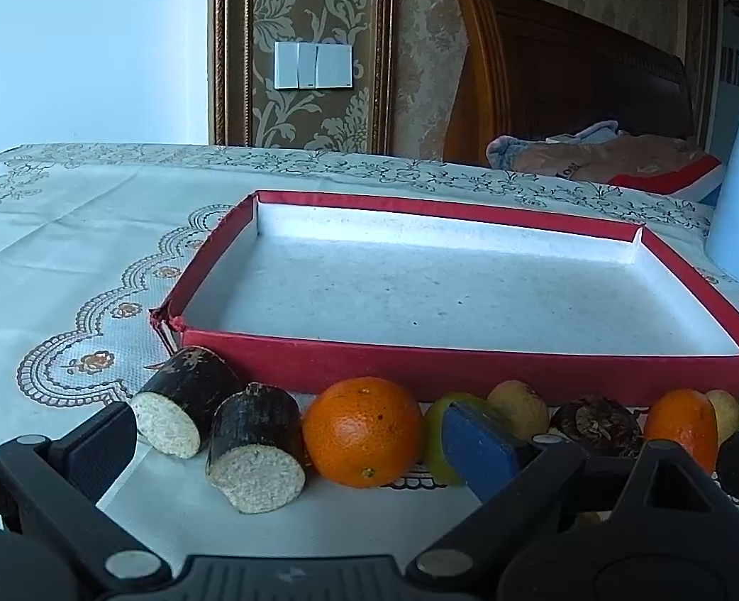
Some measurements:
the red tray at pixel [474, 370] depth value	21.8 cm.
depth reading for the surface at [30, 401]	20.0 cm.
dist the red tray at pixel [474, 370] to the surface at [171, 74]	81.4 cm.
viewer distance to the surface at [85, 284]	29.8 cm.
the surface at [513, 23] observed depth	119.1 cm.
